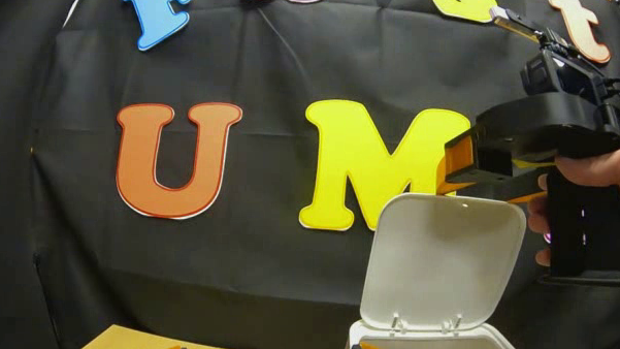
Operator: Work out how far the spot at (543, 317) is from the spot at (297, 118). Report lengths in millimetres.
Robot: 775
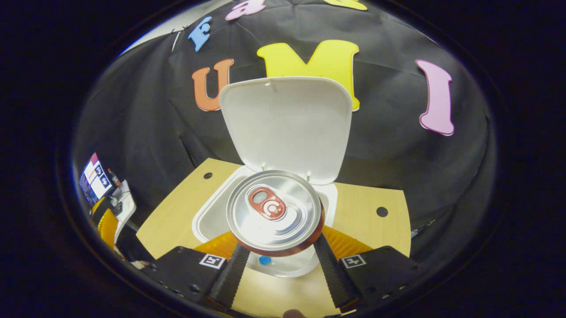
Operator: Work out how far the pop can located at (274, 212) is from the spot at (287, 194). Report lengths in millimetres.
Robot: 18
